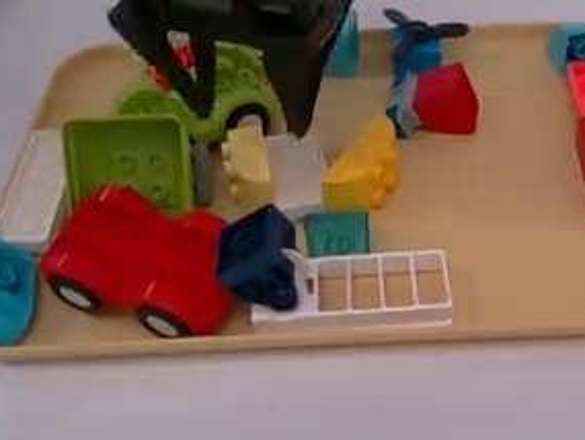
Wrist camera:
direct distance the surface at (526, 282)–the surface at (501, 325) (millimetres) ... 38
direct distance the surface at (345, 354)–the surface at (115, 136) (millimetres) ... 173
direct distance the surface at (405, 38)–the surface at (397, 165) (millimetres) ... 115
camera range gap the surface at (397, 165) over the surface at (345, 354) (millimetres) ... 72
